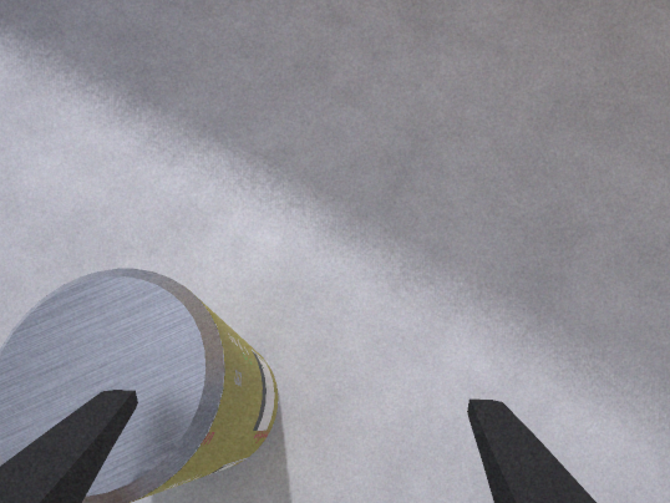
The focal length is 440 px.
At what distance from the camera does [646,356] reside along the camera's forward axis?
0.237m

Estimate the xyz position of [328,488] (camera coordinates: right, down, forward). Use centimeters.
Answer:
(-0.3, 11.9, 21.5)

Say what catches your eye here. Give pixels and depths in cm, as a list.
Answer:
- can (146, 355): 12.0 cm

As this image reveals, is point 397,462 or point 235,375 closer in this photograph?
point 235,375

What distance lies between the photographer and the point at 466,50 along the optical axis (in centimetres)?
32.2

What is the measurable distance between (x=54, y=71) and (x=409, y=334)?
1.006 ft

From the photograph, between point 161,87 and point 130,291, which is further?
point 161,87

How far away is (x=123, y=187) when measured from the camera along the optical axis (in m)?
0.282

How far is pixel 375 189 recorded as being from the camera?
0.279m

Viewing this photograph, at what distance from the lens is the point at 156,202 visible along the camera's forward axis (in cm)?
27.7

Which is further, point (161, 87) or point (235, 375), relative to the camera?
point (161, 87)

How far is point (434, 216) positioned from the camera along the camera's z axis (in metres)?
0.272

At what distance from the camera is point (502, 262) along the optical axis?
25.9cm

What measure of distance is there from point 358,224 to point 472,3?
0.207 meters

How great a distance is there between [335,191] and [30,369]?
19.3 cm

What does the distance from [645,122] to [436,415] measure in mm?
243

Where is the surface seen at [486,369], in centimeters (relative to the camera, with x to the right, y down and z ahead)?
(8.3, 6.4, 23.6)

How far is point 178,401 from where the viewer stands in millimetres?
116
